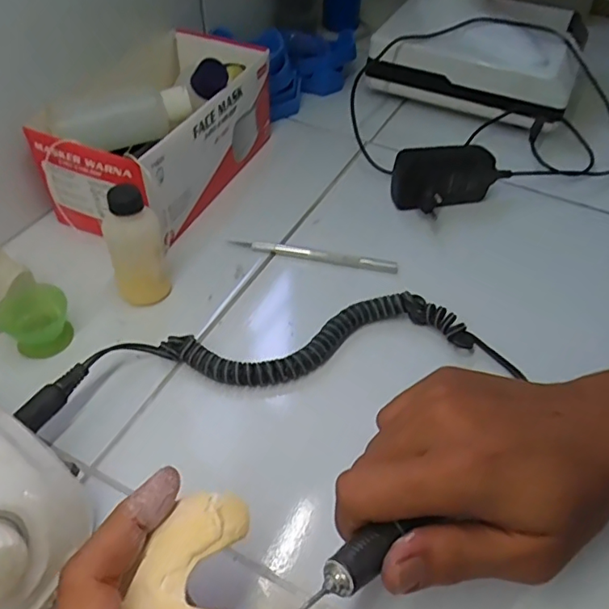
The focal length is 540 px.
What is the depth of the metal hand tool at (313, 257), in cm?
43.0
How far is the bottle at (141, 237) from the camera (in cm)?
36.4
